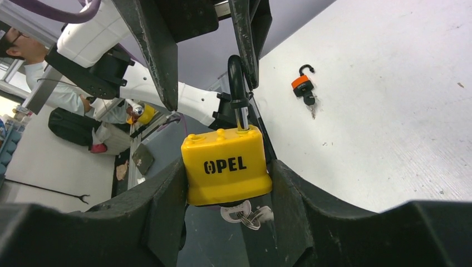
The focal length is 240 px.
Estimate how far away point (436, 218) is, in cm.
3.3
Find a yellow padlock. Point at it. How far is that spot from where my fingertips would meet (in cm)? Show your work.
Where the fingertips would meet: pixel (229, 162), depth ≈ 14.9 cm
Yellow padlock: pixel (223, 157), depth ≈ 12.6 cm
Ahead = object depth - fingertip depth = 12.6 - 14.9 = -2.3 cm
Right of the fingertips ≈ -0.3 cm
Down from the fingertips ≈ -0.6 cm
Straight-line distance = sqrt(ahead^2 + right^2 + down^2) = sqrt((-2.3)^2 + (-0.3)^2 + (-0.6)^2) = 2.4 cm
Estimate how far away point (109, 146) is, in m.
2.534
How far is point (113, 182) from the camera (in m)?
2.573
